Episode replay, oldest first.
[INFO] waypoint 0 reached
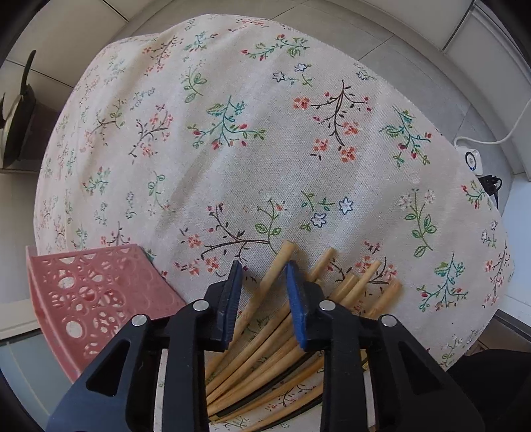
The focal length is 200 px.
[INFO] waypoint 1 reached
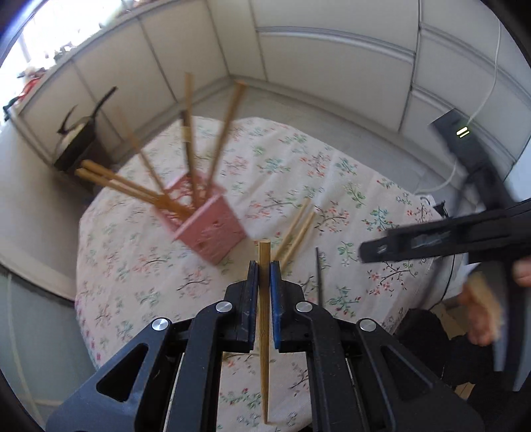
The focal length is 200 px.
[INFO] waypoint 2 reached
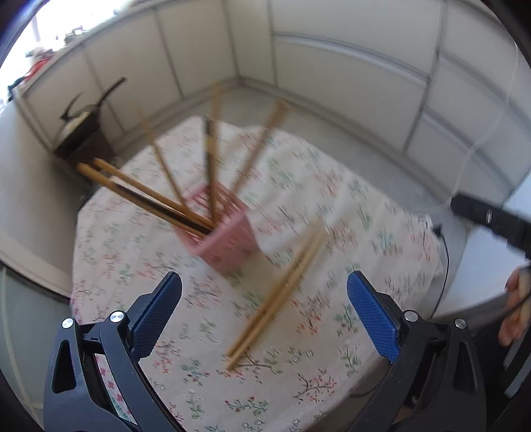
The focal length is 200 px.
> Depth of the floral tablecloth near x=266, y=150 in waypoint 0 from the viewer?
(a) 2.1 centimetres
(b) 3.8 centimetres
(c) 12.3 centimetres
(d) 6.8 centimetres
(c) 12.3 centimetres
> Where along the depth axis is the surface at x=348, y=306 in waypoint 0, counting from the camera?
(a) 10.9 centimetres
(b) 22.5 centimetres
(a) 10.9 centimetres
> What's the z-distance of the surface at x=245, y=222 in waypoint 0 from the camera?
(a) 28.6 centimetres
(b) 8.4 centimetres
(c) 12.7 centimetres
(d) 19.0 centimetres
(c) 12.7 centimetres
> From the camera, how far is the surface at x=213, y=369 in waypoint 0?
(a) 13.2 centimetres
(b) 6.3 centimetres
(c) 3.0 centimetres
(a) 13.2 centimetres
